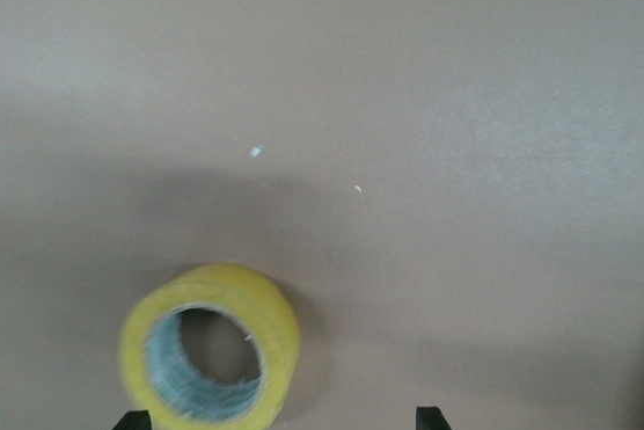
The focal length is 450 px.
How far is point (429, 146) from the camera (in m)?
0.275
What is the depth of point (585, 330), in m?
0.286
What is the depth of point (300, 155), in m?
0.285
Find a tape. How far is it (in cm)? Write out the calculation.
Location: (202, 410)
Edges: (135, 404), (292, 312)
Apparent span = √((292 − 135)² + (404 − 312)²) = 182 px
Real span ≈ 11.3 cm
Depth = focal length × real span ÷ apparent span = 450 × 11.3 ÷ 182 = 27.9 cm
